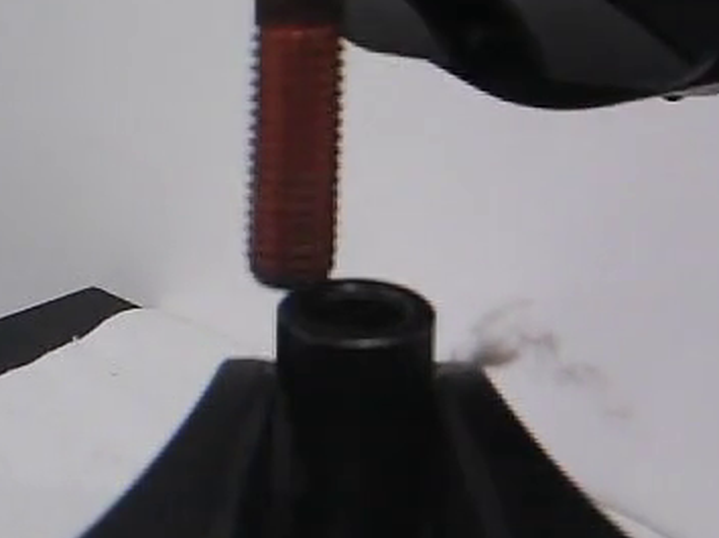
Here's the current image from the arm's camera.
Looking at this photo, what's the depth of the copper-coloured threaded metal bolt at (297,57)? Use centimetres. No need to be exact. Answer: Relative to the camera, the copper-coloured threaded metal bolt at (297,57) sits at a depth of 10 centimetres.
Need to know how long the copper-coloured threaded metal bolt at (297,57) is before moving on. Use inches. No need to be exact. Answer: From one end to the other, the copper-coloured threaded metal bolt at (297,57) is roughly 1 inch.
